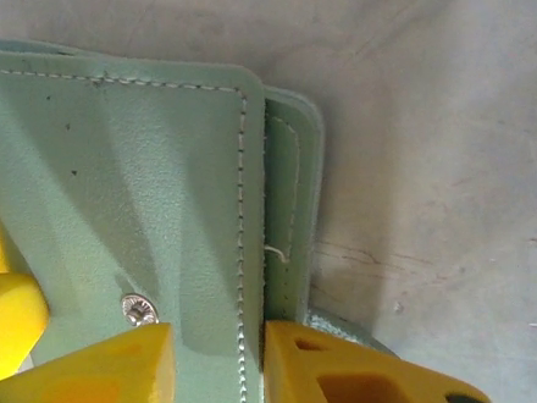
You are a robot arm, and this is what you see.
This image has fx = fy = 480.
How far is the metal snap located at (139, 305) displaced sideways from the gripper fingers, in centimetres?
1.6 cm to the left
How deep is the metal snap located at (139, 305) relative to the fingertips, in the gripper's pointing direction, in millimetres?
9 mm
